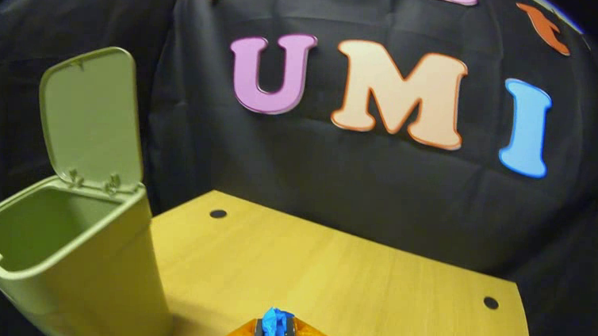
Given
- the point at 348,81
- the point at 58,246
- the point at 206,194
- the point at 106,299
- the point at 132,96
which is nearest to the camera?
the point at 106,299

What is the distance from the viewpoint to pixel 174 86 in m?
0.974

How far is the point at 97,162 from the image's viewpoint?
0.247 m

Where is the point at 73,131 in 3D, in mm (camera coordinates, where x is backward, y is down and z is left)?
(-231, -75, 267)

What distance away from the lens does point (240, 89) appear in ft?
2.811

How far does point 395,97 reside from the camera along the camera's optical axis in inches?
26.25

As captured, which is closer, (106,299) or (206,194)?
(106,299)

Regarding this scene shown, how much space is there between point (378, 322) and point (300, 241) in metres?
0.341

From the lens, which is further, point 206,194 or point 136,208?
point 206,194

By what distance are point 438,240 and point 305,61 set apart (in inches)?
28.10

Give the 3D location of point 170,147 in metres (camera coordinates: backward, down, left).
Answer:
(-1.009, -0.121, 0.525)

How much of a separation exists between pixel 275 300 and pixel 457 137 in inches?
25.29

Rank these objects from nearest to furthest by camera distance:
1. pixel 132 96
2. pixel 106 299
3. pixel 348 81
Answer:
pixel 106 299 < pixel 132 96 < pixel 348 81

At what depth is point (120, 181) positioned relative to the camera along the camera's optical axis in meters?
0.254

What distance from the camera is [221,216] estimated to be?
778 millimetres

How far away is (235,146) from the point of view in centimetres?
91.1

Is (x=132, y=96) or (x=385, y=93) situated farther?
(x=385, y=93)

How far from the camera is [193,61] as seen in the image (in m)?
0.917

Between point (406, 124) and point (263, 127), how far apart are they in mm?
440

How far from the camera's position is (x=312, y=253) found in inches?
25.03

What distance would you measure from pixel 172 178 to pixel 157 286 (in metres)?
0.848

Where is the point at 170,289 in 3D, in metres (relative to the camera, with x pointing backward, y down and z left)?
(-0.423, 0.267, 0.257)

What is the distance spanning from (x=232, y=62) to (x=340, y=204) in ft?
2.172
